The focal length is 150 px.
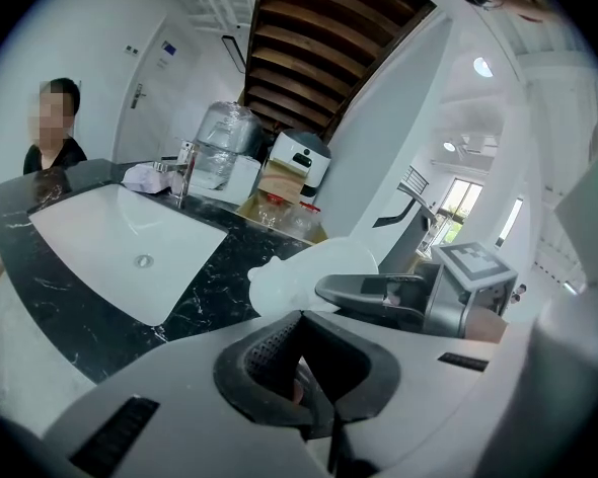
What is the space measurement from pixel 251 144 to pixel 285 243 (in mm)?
1358

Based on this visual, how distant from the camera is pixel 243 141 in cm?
123.8

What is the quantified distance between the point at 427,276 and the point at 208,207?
0.543m

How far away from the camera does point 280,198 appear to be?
1035 millimetres

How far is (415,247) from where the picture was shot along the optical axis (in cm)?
116.2

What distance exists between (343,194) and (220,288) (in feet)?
3.324

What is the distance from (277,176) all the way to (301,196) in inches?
14.26

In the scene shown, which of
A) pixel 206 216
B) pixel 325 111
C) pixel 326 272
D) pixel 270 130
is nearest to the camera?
pixel 326 272

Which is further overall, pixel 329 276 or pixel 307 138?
pixel 307 138

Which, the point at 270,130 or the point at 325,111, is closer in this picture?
the point at 325,111

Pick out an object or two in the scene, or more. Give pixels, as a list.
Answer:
- water jug (224, 147)
- white sink (128, 248)

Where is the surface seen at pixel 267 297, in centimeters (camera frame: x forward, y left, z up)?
(15.5, 3.4, -6.2)

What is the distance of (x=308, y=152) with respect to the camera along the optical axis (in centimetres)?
119.1

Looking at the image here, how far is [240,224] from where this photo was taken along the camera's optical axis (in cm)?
45.4

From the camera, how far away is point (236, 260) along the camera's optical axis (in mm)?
310

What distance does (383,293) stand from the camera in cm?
11.5

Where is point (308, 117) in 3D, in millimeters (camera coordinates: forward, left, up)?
(1777, -130, 1663)

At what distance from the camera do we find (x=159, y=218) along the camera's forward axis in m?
0.299
